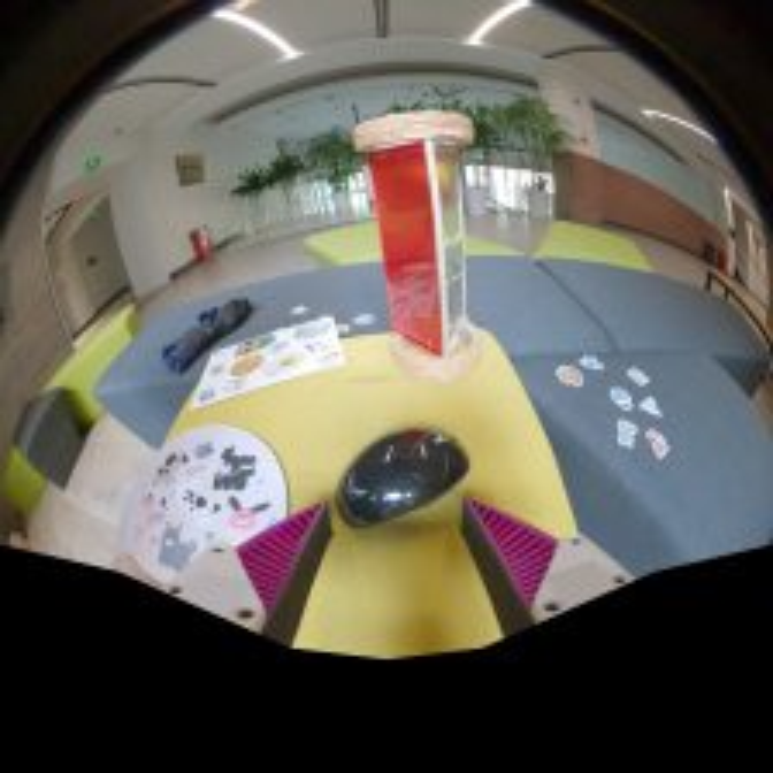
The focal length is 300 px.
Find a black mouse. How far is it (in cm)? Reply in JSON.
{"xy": [405, 471], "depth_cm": 19.1}
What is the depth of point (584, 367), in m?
0.357
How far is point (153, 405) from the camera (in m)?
0.576
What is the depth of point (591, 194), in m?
2.967
